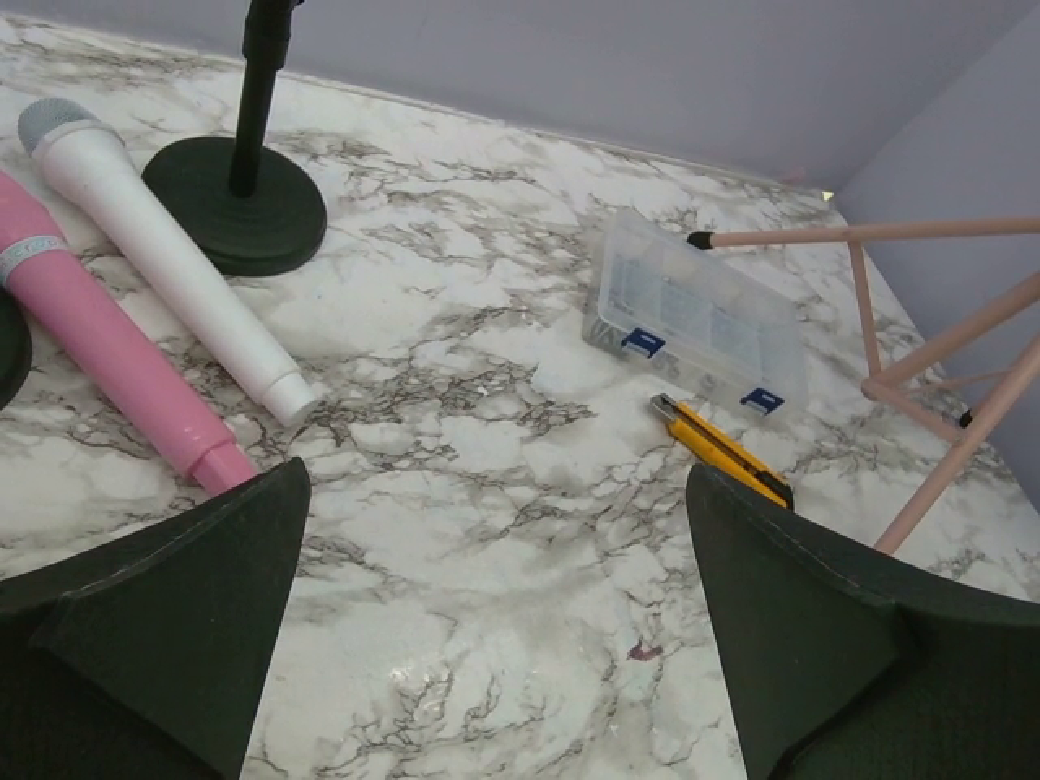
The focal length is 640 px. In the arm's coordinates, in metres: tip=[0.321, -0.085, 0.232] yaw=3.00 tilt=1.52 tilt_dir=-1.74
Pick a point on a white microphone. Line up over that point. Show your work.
White microphone: at (82, 155)
Where the gripper would land: (323, 682)
Gap right in the picture ≈ -0.190 m
Gap up in the picture ≈ 0.247 m
Picture right, in the arm's axes = (cos(yaw), sin(yaw)) = (cos(3.00), sin(3.00)) = (-0.990, 0.141)
Picture up, in the arm's axes = (-sin(yaw), cos(yaw)) = (-0.141, -0.990)
Move = gap right · picture right + gap up · picture up = -0.190 · (-0.990, 0.141) + 0.247 · (-0.141, -0.990) = (0.153, -0.271) m
New position = tip + move = (0.321, -0.085) + (0.153, -0.271) = (0.474, -0.356) m
Distance to move = √(0.153² + (-0.271)²) = 0.311 m
Lined up before moving (within 0.02 m)? 0.311 ≥ 0.02, so no
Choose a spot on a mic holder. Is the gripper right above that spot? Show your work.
Mic holder: at (247, 203)
Where the gripper would land: (323, 682)
Gap right in the picture ≈ -0.106 m
Gap up in the picture ≈ 0.276 m
Picture right, in the arm's axes = (cos(yaw), sin(yaw)) = (cos(3.00), sin(3.00)) = (-0.990, 0.141)
Picture up, in the arm's axes = (-sin(yaw), cos(yaw)) = (-0.141, -0.990)
Move = gap right · picture right + gap up · picture up = -0.106 · (-0.990, 0.141) + 0.276 · (-0.141, -0.990) = (0.066, -0.288) m
New position = tip + move = (0.321, -0.085) + (0.066, -0.288) = (0.387, -0.373) m
Distance to move = √(0.066² + (-0.288)²) = 0.295 m
Lined up (within 0.02 m)? 0.295 ≥ 0.02, so no
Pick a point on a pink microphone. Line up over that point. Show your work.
Pink microphone: at (41, 272)
Where the gripper would land: (323, 682)
Gap right in the picture ≈ -0.178 m
Gap up in the picture ≈ 0.165 m
Picture right, in the arm's axes = (cos(yaw), sin(yaw)) = (cos(3.00), sin(3.00)) = (-0.990, 0.141)
Picture up, in the arm's axes = (-sin(yaw), cos(yaw)) = (-0.141, -0.990)
Move = gap right · picture right + gap up · picture up = -0.178 · (-0.990, 0.141) + 0.165 · (-0.141, -0.990) = (0.153, -0.188) m
New position = tip + move = (0.321, -0.085) + (0.153, -0.188) = (0.474, -0.273) m
Distance to move = √(0.153² + (-0.188)²) = 0.242 m
Lined up before moving (within 0.02 m)? 0.242 ≥ 0.02, so no
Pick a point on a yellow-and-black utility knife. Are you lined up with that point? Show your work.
Yellow-and-black utility knife: at (688, 426)
Where the gripper would land: (323, 682)
Gap right in the picture ≈ 0.238 m
Gap up in the picture ≈ 0.205 m
Picture right, in the arm's axes = (cos(yaw), sin(yaw)) = (cos(3.00), sin(3.00)) = (-0.990, 0.141)
Picture up, in the arm's axes = (-sin(yaw), cos(yaw)) = (-0.141, -0.990)
Move = gap right · picture right + gap up · picture up = 0.238 · (-0.990, 0.141) + 0.205 · (-0.141, -0.990) = (-0.265, -0.169) m
New position = tip + move = (0.321, -0.085) + (-0.265, -0.169) = (0.056, -0.254) m
Distance to move = √((-0.265)² + (-0.169)²) = 0.314 m
Lined up (within 0.02 m)? 0.314 ≥ 0.02, so no
